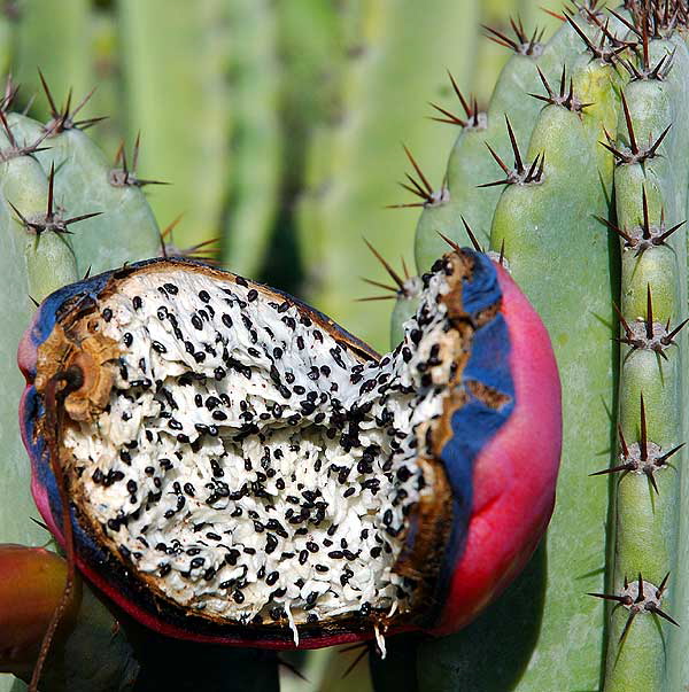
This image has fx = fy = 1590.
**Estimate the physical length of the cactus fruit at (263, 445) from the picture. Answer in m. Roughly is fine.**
0.06 meters.

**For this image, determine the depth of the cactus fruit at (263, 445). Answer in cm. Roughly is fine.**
19 centimeters.

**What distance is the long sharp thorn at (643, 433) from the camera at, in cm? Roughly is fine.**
18 centimeters.

